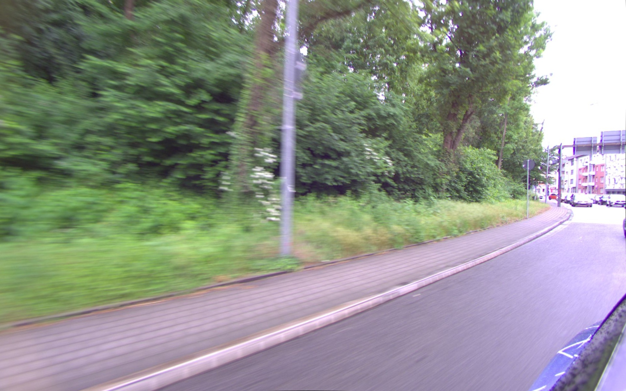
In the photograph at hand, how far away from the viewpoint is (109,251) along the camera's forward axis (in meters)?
4.90

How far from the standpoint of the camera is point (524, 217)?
1720 cm

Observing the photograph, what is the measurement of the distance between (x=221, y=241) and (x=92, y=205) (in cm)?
275

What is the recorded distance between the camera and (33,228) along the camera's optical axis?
16.2 feet

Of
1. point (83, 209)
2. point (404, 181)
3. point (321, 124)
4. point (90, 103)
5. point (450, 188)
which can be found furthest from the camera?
point (450, 188)

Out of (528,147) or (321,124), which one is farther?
(528,147)

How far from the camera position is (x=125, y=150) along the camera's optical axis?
8.26 meters

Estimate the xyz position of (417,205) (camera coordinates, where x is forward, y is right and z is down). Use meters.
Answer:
(13.83, 4.63, 0.55)

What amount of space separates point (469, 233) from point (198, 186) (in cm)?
875

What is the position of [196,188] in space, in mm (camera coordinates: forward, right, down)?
(9424, -3274, -89)

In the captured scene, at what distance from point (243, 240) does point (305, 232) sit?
1.43 meters

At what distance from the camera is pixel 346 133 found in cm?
1228

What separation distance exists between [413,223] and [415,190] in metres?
9.48

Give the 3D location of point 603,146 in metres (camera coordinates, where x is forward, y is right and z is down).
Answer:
(33.38, 30.42, -4.49)

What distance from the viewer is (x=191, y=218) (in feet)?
26.4

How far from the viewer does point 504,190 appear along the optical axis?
28607 mm

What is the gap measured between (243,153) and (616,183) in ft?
343

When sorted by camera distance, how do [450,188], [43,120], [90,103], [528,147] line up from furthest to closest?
[528,147]
[450,188]
[90,103]
[43,120]

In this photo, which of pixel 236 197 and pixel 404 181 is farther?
pixel 404 181

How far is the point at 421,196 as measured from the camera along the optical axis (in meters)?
16.0

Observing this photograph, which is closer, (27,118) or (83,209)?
(83,209)

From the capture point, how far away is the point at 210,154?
8753 millimetres

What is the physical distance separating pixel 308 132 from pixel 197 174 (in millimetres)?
3959
